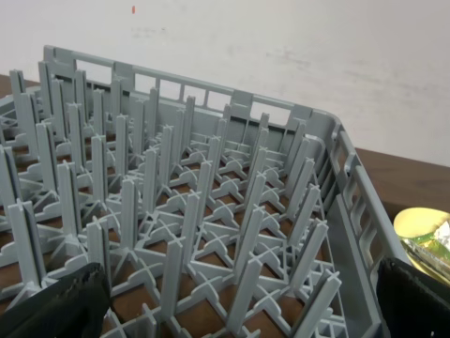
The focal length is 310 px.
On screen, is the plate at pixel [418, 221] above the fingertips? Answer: Yes.
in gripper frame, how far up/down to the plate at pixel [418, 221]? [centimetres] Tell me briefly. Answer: It's 17.4 centimetres down.
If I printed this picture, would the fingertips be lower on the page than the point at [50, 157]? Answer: Yes.
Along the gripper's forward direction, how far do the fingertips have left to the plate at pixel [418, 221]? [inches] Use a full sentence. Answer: The forward offset of the plate at pixel [418, 221] from the gripper's fingertips along the gripper's axis is 10.7 inches.
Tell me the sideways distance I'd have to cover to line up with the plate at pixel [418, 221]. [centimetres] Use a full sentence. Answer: The off-center distance of the plate at pixel [418, 221] from the gripper centerline is 24.7 centimetres right.
